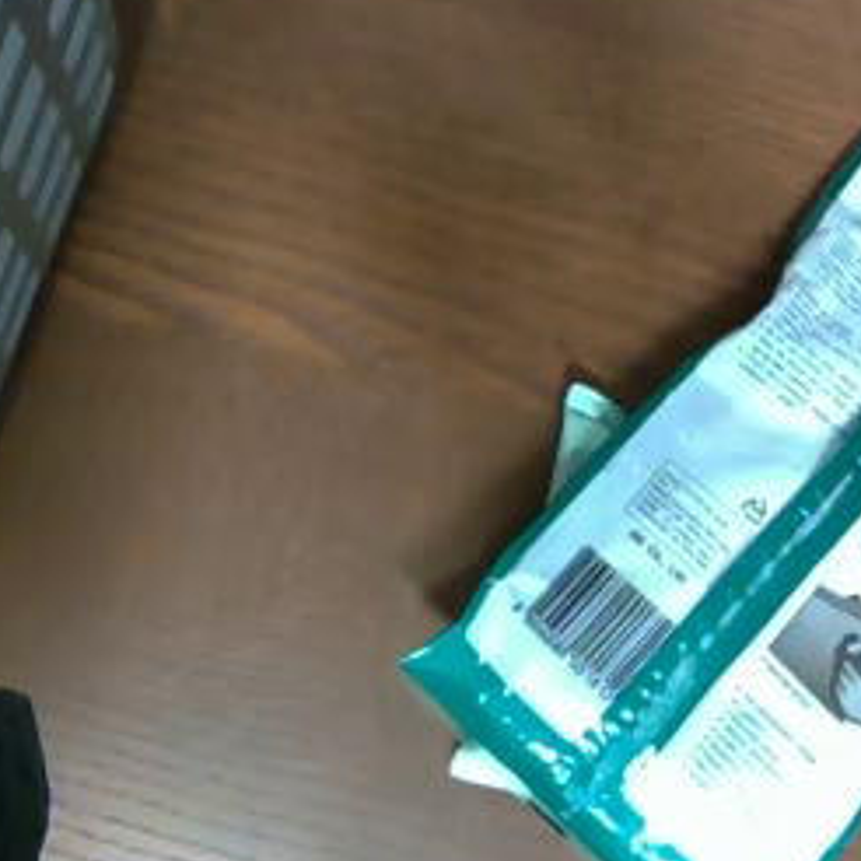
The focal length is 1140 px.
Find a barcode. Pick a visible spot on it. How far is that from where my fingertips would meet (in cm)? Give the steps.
Where the fingertips would meet: at (477, 757), depth ≈ 9.5 cm
Barcode: at (593, 614), depth ≈ 33.9 cm
Forward = object depth − fingertip depth = 33.9 − 9.5 = 24.4 cm
Right of the fingertips ≈ 3.2 cm
Down from the fingertips ≈ 4.3 cm
Straight-line distance = √(forward² + right² + down²) = √(24.4² + 3.2² + 4.3²) = 25.0 cm
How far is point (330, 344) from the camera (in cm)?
39.2
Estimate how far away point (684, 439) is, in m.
0.355
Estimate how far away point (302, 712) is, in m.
0.367
